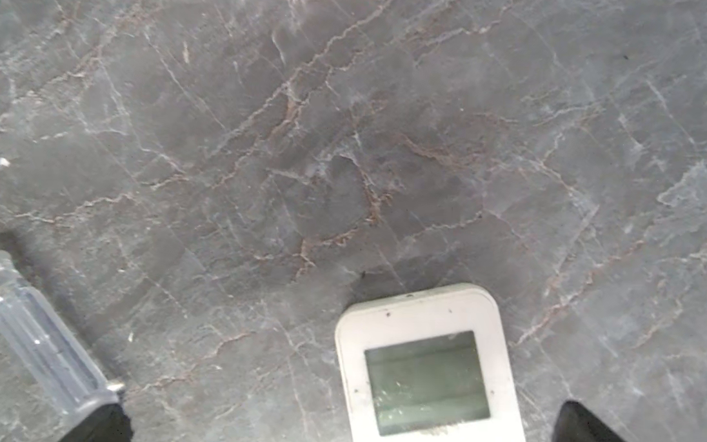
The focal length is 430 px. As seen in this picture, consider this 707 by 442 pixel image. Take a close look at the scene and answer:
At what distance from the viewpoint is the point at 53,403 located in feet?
0.559

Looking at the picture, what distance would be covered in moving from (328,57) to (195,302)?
102 mm

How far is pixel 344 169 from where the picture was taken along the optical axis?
163 millimetres

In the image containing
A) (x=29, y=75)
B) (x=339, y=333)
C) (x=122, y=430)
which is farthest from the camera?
(x=29, y=75)

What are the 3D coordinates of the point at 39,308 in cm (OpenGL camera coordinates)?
(-12.0, -3.1, -16.6)

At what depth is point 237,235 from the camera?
16.6 centimetres

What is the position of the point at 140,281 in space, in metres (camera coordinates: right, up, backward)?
(-0.083, -0.021, -0.169)

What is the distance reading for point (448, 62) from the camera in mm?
160

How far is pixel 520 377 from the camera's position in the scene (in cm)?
16.1

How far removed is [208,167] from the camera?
0.166 meters

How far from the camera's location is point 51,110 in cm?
17.0

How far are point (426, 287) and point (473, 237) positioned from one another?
24 millimetres

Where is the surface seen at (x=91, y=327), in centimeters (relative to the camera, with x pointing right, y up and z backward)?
(-10.3, -3.9, -17.1)

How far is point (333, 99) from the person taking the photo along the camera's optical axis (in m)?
0.162

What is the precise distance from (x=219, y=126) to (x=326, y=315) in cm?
7.9

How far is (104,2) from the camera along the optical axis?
0.167 m

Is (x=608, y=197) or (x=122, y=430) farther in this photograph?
(x=608, y=197)

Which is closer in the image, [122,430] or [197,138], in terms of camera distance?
[122,430]

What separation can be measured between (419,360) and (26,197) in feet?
0.537

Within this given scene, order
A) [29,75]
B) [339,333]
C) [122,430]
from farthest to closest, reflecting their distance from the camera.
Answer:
[29,75]
[339,333]
[122,430]

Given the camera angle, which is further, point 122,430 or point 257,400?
point 257,400

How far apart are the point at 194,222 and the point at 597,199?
0.149 m

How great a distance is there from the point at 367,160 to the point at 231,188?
53 millimetres
